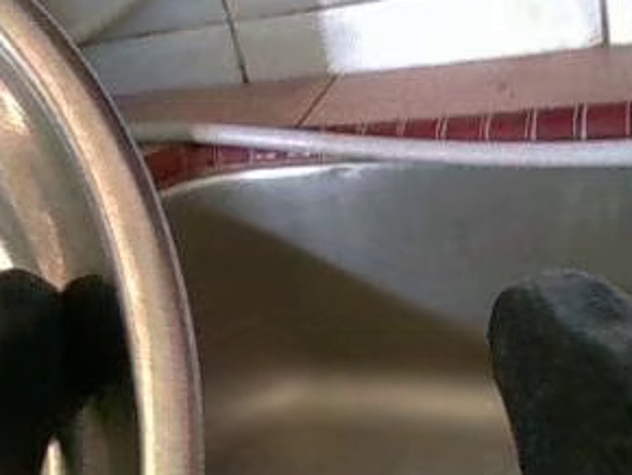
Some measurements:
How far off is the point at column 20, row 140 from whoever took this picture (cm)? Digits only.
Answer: 10.0
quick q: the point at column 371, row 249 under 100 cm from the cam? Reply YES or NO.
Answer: YES.
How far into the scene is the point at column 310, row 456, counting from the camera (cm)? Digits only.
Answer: 44.4
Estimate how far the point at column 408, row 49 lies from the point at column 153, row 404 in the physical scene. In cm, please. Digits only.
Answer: 40.3
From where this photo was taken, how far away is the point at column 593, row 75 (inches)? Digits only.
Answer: 15.9
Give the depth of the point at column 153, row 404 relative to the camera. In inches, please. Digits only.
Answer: 3.0
